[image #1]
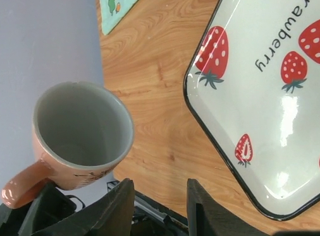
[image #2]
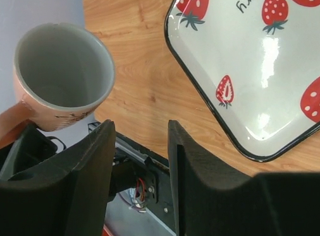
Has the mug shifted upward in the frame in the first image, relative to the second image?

no

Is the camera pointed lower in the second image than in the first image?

yes

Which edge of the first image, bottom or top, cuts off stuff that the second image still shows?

bottom

